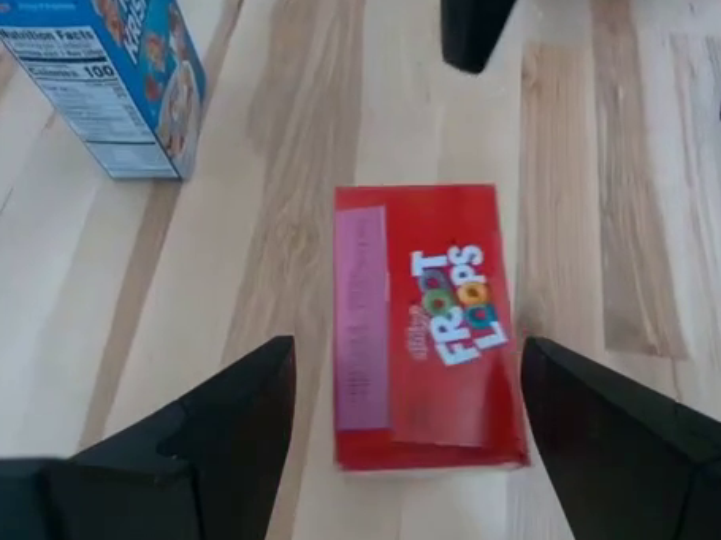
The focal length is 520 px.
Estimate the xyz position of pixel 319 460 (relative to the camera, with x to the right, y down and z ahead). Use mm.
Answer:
(-18, 84, 224)

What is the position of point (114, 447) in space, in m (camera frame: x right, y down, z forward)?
(-0.029, 0.021, 0.061)

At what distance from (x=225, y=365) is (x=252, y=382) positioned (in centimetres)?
16.9

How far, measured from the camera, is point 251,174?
0.924ft

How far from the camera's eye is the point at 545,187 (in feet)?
0.91

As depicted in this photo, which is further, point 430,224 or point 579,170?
point 579,170

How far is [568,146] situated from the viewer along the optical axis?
0.949 ft

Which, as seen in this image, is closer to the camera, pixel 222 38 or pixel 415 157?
pixel 415 157

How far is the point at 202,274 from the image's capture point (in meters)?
0.26

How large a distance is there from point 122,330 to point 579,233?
0.772ft

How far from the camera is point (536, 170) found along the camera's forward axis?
28.3cm

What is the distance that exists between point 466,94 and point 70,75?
0.678 ft

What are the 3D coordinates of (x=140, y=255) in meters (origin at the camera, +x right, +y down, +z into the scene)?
(-0.113, -0.007, 0.262)

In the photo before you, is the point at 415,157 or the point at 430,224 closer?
the point at 430,224

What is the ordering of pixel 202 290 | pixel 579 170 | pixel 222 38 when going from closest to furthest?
pixel 202 290
pixel 579 170
pixel 222 38

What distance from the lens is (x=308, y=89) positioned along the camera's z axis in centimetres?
30.5

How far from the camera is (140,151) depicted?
251mm

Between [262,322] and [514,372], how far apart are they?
15.5 centimetres

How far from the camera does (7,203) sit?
27.3cm

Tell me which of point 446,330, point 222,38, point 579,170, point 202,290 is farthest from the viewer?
point 222,38

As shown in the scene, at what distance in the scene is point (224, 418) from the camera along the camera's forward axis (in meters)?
0.07

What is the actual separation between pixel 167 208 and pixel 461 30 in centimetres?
22.8

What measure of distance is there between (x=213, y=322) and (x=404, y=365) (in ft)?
0.51
